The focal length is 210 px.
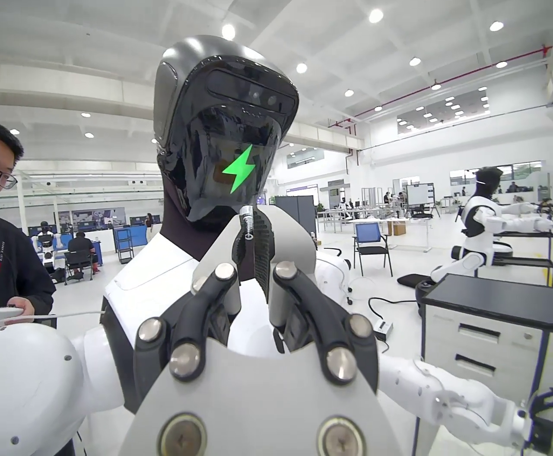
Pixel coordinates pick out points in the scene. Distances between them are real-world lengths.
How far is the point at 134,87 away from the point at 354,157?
6.71 meters

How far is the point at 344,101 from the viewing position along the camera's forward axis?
601.8cm

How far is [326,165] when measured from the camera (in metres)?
7.00

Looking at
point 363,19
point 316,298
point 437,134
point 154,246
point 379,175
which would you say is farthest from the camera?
point 379,175

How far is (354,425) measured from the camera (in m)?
0.04

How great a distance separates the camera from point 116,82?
158.16 inches

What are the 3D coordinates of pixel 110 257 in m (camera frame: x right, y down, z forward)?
(-4.272, 1.068, 5.635)

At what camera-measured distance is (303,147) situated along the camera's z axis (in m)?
6.71

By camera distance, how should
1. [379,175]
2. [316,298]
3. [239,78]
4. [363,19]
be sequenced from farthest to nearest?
[379,175] → [363,19] → [239,78] → [316,298]

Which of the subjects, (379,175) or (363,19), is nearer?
(363,19)

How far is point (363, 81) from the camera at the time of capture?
201.94 inches

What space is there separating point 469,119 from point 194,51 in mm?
8102

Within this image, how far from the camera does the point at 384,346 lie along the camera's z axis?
1744 millimetres

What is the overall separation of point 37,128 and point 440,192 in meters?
10.76

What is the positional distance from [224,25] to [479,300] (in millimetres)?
5062

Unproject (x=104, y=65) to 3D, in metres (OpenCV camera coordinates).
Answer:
(-3.183, -3.037, 3.893)

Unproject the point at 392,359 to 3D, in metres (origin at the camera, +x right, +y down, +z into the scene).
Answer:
(0.303, 0.337, 0.471)

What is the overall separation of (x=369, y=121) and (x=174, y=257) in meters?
8.66

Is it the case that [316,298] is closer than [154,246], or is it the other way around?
[316,298]

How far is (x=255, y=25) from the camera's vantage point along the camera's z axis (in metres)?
3.66

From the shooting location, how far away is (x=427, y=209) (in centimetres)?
539.4

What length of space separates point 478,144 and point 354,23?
184.29 inches

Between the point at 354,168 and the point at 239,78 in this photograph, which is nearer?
the point at 239,78
